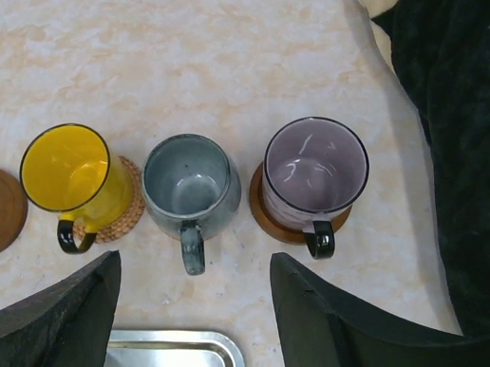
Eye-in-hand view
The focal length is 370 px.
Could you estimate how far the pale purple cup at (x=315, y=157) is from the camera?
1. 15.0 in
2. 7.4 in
1.
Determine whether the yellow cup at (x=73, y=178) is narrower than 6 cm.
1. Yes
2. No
2.
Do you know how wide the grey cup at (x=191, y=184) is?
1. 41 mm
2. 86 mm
2.
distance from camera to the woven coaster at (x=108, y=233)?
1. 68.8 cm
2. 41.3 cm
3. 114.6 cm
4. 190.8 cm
2.
